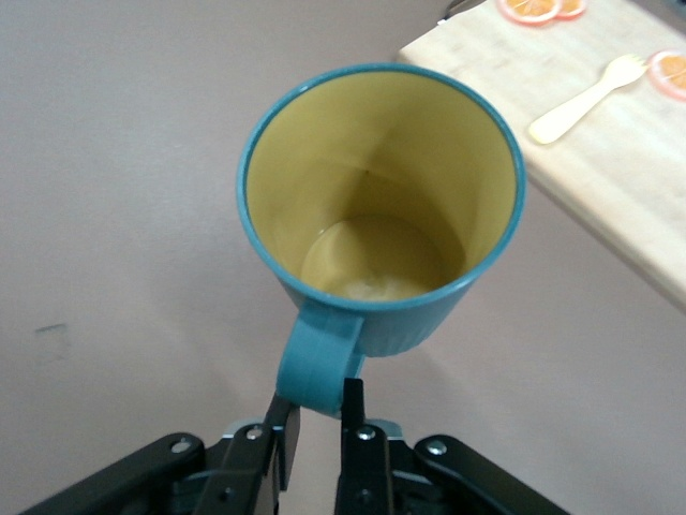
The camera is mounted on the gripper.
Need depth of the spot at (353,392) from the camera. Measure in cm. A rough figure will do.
15

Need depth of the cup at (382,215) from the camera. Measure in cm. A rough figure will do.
21

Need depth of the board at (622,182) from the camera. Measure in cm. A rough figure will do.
33

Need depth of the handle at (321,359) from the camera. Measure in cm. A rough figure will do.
12

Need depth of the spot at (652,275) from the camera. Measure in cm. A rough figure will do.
31

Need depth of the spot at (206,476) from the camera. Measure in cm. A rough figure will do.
11

